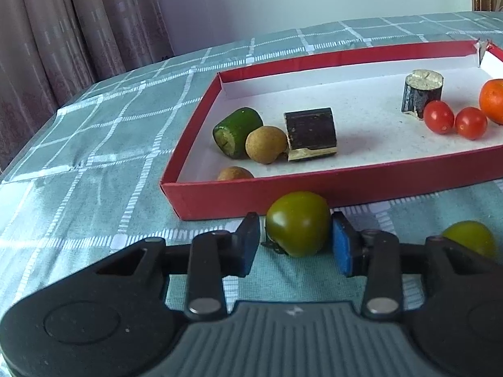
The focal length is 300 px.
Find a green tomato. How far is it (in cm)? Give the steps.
Pixel: (297, 222)
Endpoints: (298, 191), (298, 256)
Apparent size = 256 - 191 = 65 px
True size: about 3.3 cm
Distance from the camera = focal length * true size / apparent size = 300 * 3.3 / 65 = 15.2 cm
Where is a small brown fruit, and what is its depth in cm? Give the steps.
Pixel: (267, 142)
Endpoints: (250, 158), (280, 129)
Apparent size = sqrt((280 - 250)^2 + (158 - 129)^2) = 42 px
True size: about 3.0 cm
Distance from the camera = focal length * true size / apparent size = 300 * 3.0 / 42 = 21.4 cm
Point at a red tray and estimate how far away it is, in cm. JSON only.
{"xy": [423, 162], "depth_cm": 15.6}
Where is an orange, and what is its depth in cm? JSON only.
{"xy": [502, 98], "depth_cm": 20.7}
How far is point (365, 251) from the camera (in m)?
0.10
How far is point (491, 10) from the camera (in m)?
0.81
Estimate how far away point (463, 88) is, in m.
0.28
